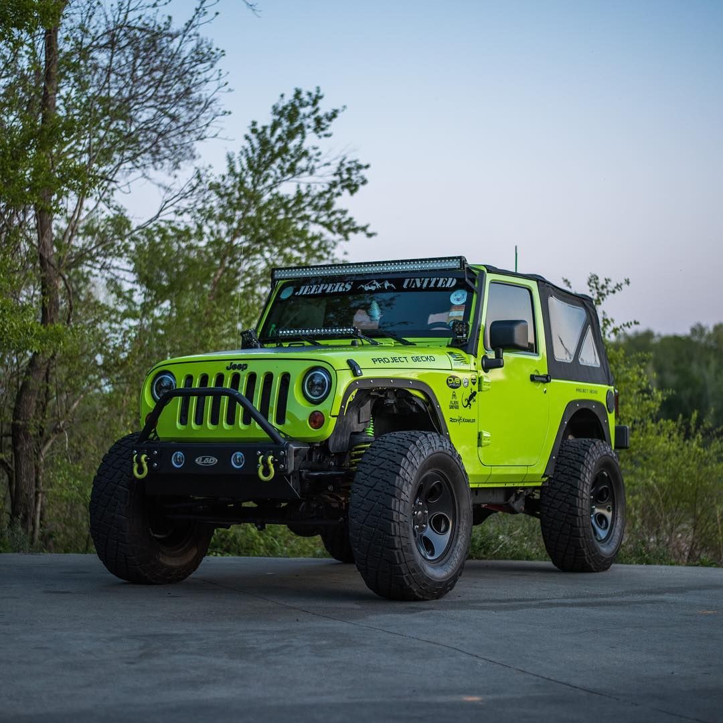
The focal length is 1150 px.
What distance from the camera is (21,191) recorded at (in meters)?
14.2

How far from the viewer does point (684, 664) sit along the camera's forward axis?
5.07 meters

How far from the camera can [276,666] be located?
15.7ft

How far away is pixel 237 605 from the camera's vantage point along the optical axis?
6.79 m

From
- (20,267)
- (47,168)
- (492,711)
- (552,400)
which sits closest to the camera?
(492,711)

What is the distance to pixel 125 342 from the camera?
18.5 metres

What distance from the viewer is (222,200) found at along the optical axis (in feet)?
67.1

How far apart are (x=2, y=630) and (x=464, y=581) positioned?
12.6ft

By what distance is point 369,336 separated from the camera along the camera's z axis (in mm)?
8391

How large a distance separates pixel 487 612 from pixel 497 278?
9.78 ft

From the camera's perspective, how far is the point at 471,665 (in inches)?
193

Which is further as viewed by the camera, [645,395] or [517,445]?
[645,395]

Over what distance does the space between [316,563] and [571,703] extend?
20.0 feet

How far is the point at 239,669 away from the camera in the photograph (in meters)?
4.71

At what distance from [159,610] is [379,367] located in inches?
79.1

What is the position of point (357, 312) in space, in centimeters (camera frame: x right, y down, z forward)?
(-3, -37, 869)

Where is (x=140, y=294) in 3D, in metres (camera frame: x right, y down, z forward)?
(-3.74, -1.13, 19.50)

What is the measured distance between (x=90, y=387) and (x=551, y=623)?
13.2 metres

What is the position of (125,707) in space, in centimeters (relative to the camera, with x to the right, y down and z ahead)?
(-82, 121, 402)

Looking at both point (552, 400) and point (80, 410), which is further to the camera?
point (80, 410)

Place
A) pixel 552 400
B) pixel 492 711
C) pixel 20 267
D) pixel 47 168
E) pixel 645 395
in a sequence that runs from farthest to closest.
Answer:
pixel 645 395 → pixel 20 267 → pixel 47 168 → pixel 552 400 → pixel 492 711

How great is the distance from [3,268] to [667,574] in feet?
29.7

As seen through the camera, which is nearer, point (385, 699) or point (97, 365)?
point (385, 699)
